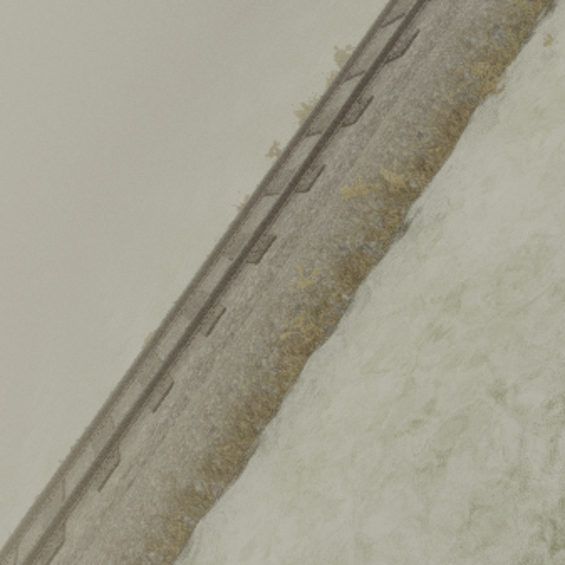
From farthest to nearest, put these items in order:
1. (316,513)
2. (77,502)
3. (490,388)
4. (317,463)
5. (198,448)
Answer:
1. (77,502)
2. (198,448)
3. (317,463)
4. (316,513)
5. (490,388)

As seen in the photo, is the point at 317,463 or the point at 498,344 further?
the point at 317,463

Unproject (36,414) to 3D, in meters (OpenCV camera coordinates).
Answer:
(-10.61, 5.83, 23.80)

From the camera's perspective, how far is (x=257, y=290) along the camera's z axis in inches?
325

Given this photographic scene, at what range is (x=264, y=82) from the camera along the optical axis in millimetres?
27811

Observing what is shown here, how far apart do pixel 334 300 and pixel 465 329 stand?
191 cm

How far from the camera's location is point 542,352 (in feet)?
16.1

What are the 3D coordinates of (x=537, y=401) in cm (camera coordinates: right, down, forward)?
(232, 109, 463)

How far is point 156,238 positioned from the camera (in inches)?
1029

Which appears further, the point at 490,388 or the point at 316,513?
the point at 316,513

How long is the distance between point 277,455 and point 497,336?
3.25 metres

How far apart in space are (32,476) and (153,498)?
13.1 m

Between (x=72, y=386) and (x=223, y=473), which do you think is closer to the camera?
(x=223, y=473)

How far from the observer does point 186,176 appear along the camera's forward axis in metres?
29.7

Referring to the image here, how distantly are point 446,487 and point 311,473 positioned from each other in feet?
7.09

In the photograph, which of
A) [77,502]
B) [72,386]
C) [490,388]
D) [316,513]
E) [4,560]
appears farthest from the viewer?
[72,386]

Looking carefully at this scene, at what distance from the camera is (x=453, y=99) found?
7.69 m

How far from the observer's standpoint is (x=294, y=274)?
7.68m

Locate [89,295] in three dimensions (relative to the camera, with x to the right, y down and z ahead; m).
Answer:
(-10.79, 0.89, 31.33)

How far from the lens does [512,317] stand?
5.49 metres
